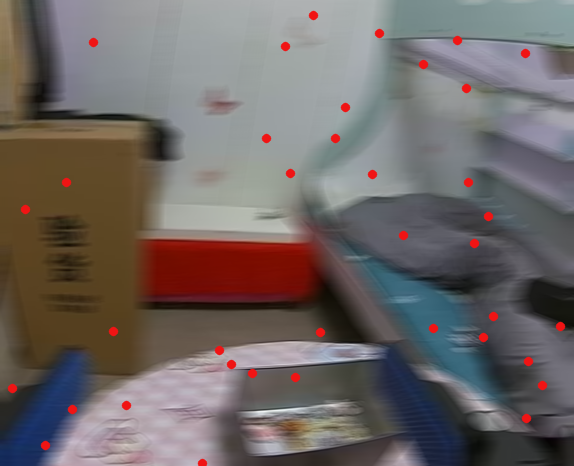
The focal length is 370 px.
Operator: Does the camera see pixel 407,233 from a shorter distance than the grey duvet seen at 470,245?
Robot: No.
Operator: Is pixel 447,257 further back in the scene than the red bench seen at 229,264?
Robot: No.
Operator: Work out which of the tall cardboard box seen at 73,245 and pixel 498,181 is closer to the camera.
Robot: The tall cardboard box seen at 73,245.
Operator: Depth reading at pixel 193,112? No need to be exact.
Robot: 5 feet.
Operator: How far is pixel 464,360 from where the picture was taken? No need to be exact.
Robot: 3 feet.
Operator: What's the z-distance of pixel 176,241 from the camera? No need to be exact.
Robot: 5 feet.
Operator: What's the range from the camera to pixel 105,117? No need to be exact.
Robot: 4 feet.
